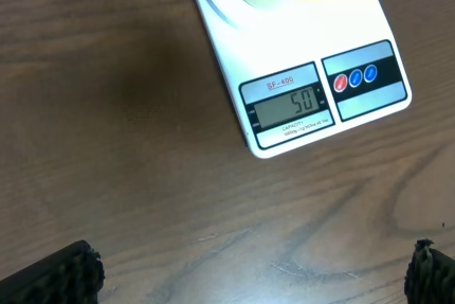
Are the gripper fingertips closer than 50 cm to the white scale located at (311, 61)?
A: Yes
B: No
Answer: A
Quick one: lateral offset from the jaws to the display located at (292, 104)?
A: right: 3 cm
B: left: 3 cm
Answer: A
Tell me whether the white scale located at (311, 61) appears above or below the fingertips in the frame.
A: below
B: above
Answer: B
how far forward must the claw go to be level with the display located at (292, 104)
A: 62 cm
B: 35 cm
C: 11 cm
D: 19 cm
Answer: D
